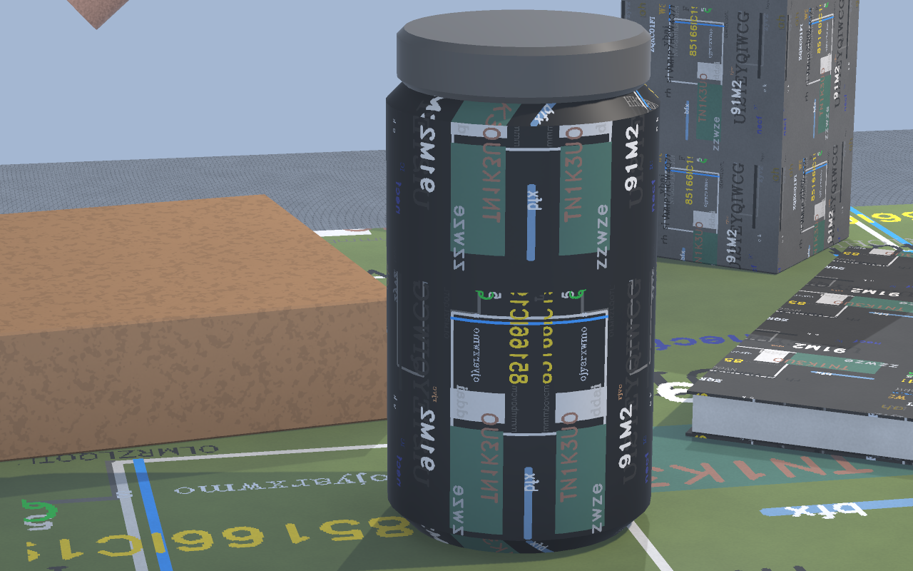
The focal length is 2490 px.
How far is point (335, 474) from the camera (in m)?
0.749
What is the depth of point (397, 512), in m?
0.717
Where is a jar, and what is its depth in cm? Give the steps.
Pixel: (521, 278)
Endpoints: (523, 9), (523, 553)
Size in pixels = 553 - 9 = 544 px
Physical size ~ 15.2 cm
Depth = focal length * physical size / size in pixels = 2490 * 15.2 / 544 = 69.6 cm
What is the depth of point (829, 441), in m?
0.769
